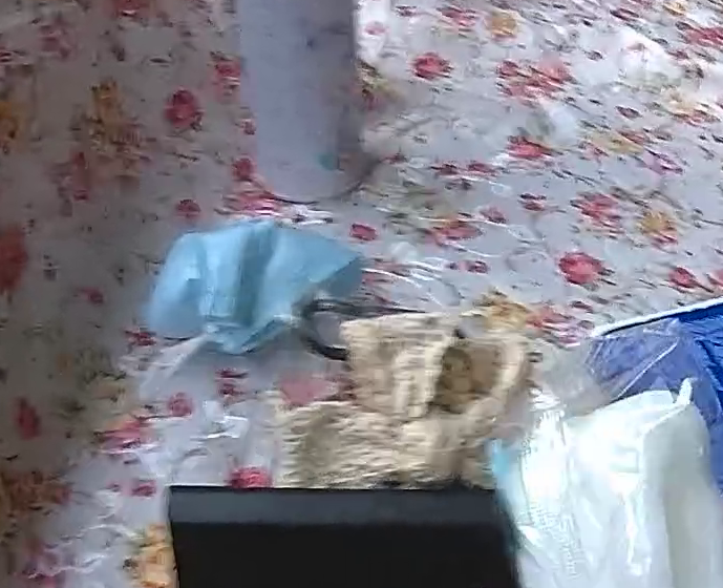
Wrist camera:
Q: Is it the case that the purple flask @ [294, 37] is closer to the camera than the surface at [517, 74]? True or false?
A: True.
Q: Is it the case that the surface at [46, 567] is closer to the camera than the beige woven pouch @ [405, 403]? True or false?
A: False.
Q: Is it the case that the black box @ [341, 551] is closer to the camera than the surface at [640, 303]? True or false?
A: True.
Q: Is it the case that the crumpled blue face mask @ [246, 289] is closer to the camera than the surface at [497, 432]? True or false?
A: False.
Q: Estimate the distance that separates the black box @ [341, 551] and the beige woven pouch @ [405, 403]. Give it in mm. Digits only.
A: 47
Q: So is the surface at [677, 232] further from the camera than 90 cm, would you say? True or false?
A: False.
